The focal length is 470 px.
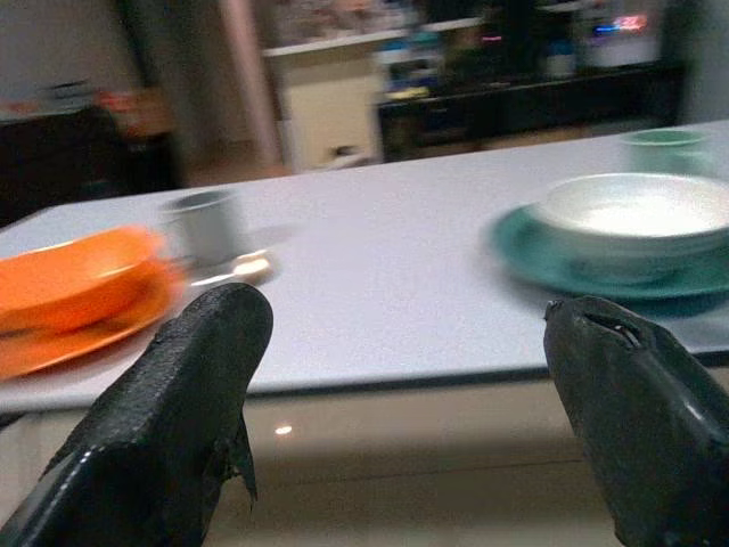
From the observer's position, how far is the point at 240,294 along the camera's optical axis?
9.1 centimetres

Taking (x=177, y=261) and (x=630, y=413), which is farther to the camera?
(x=177, y=261)

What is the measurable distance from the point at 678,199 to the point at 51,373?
55.0cm

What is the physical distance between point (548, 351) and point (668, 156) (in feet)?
1.632

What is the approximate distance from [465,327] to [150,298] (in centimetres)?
30.1

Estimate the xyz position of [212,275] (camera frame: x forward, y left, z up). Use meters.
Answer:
(0.526, 0.177, -0.003)

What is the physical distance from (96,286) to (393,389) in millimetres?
271

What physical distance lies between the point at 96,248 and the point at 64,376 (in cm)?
18.1

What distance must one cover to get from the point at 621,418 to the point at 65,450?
81 millimetres

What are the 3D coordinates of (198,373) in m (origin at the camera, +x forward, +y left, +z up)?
(0.069, 0.025, -0.015)

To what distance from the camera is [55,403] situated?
35.1 centimetres

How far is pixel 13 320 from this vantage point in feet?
1.265

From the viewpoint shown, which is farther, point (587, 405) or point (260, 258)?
point (260, 258)

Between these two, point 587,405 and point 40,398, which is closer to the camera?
point 587,405

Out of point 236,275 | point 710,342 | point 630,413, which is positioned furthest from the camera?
point 236,275

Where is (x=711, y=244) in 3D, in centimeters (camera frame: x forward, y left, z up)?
(34.4, -25.6, 2.1)

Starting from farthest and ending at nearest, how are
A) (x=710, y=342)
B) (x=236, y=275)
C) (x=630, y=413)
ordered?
(x=236, y=275)
(x=710, y=342)
(x=630, y=413)

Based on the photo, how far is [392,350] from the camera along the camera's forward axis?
0.360m

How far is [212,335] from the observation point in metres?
0.077

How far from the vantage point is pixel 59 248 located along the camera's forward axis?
502mm

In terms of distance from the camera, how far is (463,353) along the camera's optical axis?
34.5 centimetres

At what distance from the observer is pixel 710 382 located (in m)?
0.064

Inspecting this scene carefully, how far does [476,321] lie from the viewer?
0.378 m
